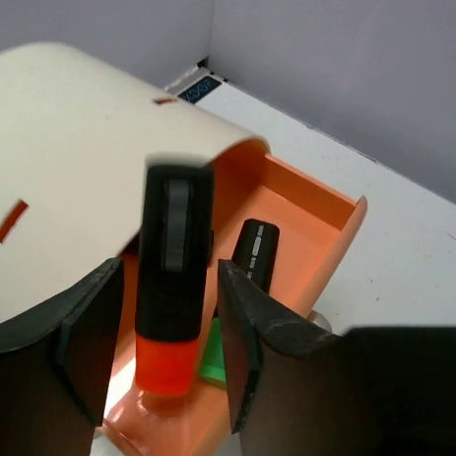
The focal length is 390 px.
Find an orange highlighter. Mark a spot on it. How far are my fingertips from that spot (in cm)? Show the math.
Where the fingertips would meet: pixel (168, 268), depth ≈ 14.9 cm
Orange highlighter: pixel (170, 291), depth ≈ 14.7 cm
Ahead = object depth − fingertip depth = 14.7 − 14.9 = -0.2 cm
Right of the fingertips ≈ 0.1 cm
Down from the fingertips ≈ 0.9 cm
Straight-line distance = √(ahead² + right² + down²) = √((-0.2)² + 0.1² + 0.9²) = 0.9 cm
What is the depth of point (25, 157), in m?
0.195
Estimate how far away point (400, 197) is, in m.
0.503
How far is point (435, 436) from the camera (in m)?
0.029
